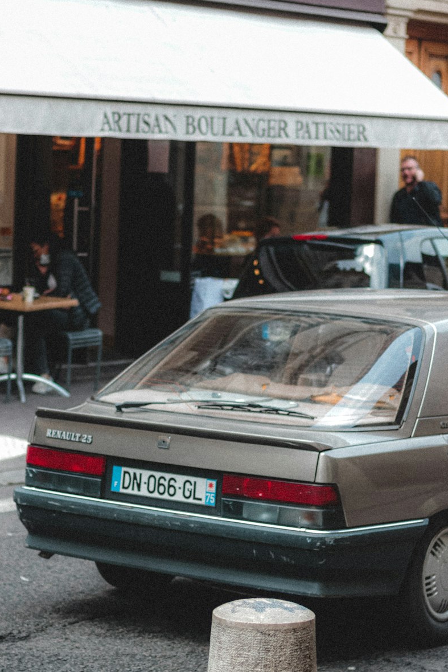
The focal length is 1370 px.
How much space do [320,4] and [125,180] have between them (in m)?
3.11

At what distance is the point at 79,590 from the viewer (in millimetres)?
6708

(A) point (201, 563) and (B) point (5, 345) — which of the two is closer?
(A) point (201, 563)

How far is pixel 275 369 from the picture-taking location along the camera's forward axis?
6.06 m

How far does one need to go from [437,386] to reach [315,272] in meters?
4.79

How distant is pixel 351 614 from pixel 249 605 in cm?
251

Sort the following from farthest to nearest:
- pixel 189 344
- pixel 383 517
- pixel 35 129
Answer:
pixel 35 129
pixel 189 344
pixel 383 517

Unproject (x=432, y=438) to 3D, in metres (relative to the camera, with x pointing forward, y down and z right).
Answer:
(5.70, 0.43, 0.87)

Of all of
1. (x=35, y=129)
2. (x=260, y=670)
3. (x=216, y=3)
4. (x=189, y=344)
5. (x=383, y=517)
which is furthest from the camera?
(x=216, y=3)

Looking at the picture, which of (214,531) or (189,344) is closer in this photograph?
(214,531)

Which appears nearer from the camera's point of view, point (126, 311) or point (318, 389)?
point (318, 389)

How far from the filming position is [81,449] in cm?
586

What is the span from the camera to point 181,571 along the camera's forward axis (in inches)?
220

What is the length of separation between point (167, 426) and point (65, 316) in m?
7.45

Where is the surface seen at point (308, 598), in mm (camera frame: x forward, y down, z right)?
(5913, 1126, 362)

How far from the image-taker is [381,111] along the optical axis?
45.2 feet

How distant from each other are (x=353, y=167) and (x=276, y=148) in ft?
3.86

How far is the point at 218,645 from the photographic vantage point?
382cm

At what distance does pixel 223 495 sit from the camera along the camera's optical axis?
548 centimetres

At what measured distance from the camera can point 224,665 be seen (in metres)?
3.80

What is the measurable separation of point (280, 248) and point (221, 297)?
375cm

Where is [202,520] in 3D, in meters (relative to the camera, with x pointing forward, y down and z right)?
(5.49, 0.74, -0.09)

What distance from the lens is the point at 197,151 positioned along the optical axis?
1535cm
